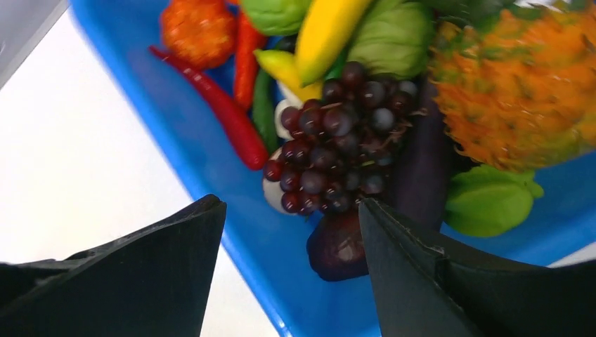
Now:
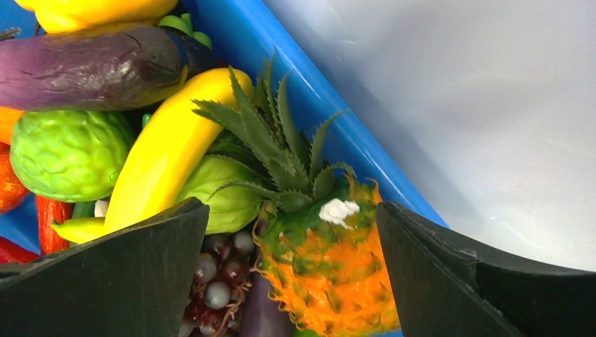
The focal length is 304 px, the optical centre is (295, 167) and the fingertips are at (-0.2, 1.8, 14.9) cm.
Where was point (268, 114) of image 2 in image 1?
out of view
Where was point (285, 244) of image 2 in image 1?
[471, 39]
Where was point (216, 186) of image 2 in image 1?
[396, 13]
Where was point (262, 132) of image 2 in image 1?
out of view
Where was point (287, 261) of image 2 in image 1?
[472, 56]
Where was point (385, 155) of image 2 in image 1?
out of view
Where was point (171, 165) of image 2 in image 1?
out of view
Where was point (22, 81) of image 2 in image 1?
out of view
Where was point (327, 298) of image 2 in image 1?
[517, 85]
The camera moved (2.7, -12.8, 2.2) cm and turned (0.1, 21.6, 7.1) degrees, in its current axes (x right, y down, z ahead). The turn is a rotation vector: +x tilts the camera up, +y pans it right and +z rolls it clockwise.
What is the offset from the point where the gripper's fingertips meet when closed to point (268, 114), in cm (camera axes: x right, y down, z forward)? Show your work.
Same point in image 1: out of view, so can't triangulate
Estimated depth ≈ 19.5 cm
Right of the camera = (x − centre x) × depth / focal length = (268 − 295) × 19.5 / 304 = -1.7 cm
Down from the camera = (y − centre y) × depth / focal length = (114 − 167) × 19.5 / 304 = -3.4 cm
Offset = (right, down, depth) − fingertips = (-1.7, -3.4, 19.5) − (-0.2, 1.8, 14.9) = (-1.5, -5.2, 4.6) cm
Would closing now pinch that exact spot? no
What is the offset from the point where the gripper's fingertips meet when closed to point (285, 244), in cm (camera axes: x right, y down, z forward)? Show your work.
Same point in image 1: (471, 39)
Lens distortion: small
Without the rotation = (471, 39) rotated by (-0.1, -21.6, -7.1) degrees = (326, 43)
Disparity in y = 43 − 244 = -201 px
Pixels from centre = 43 − 167 = -124 px
Depth = (focal length × move down − pixels from centre × move ahead) / disparity = (304 × (-12.8) − (-124) × 2.2) / (-201) = (-3891.2 − (-272.8)) / (-201) = -3618.4 / (-201) = 18.0 cm
Right of the camera = (x − centre x) × depth / focal length = (285 − 295) × 18.0 / 304 = -0.6 cm
Down from the camera = (y − centre y) × depth / focal length = (244 − 167) × 18.0 / 304 = 4.6 cm
Offset = (right, down, depth) − fingertips = (-0.6, 4.6, 18.0) − (-0.2, 1.8, 14.9) = (-0.4, 2.8, 3.1) cm
Would closing now pinch that exact spot? no
